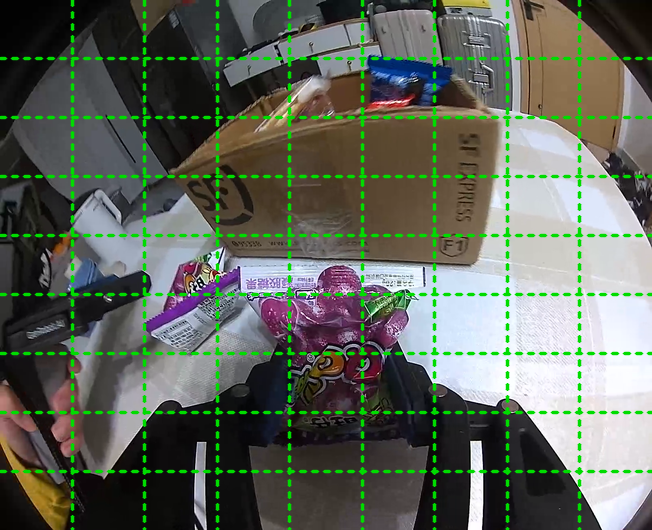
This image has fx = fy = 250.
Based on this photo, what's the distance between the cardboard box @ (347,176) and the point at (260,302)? 0.07 metres
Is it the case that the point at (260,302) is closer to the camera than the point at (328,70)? Yes
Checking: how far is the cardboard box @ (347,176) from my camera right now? 0.10 metres
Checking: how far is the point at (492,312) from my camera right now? 0.12 metres
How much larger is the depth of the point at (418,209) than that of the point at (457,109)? 0.04 metres
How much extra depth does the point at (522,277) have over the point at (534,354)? 0.03 metres
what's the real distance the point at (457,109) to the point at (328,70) 1.35 metres
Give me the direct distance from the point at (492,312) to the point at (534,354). 0.04 metres
